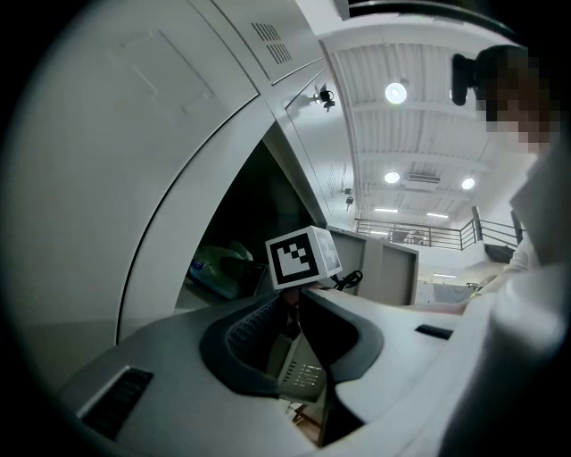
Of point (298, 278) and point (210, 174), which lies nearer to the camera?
point (210, 174)
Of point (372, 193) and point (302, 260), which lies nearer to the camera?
point (302, 260)
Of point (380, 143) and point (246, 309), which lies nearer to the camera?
point (246, 309)
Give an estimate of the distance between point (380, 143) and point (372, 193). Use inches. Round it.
82
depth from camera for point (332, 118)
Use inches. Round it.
12
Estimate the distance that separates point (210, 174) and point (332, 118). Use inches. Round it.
15
